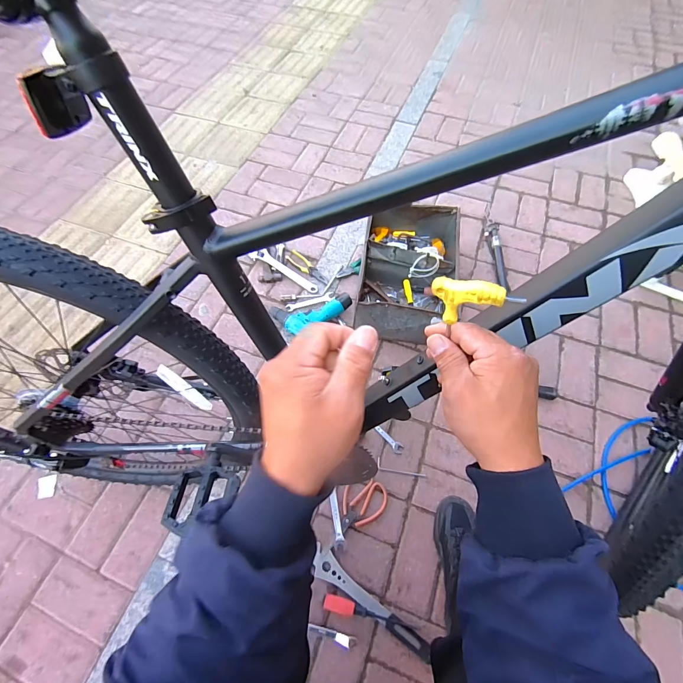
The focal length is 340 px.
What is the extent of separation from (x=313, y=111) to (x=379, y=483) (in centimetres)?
151.2

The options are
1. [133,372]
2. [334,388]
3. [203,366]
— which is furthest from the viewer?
[133,372]

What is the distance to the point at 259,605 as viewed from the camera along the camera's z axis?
235 mm

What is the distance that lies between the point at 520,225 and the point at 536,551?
1197 millimetres

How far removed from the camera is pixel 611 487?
2.703ft

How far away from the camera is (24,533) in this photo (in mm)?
786

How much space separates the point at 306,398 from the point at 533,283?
28.4cm

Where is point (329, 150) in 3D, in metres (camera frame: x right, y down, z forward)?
(-0.049, -0.780, 1.394)

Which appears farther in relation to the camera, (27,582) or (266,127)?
(266,127)

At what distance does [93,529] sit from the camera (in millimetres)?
790

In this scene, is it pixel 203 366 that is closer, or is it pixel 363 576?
pixel 203 366

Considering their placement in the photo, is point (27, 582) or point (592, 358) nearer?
point (27, 582)

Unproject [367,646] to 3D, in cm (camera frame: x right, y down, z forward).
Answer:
(5.3, 61.4, 68.7)

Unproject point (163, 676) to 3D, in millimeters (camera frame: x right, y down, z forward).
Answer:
(-116, 218, 223)

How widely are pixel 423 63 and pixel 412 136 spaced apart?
0.540m

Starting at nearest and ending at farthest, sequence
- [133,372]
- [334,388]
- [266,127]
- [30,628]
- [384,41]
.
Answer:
[334,388] < [133,372] < [30,628] < [266,127] < [384,41]

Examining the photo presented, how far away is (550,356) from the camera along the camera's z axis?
97.8 centimetres

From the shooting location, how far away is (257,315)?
398 millimetres

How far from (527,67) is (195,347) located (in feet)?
6.896

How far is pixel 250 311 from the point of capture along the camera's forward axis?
39.0 cm

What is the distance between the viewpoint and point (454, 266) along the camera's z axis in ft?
3.113

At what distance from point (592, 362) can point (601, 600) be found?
915mm

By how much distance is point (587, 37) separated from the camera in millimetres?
1710
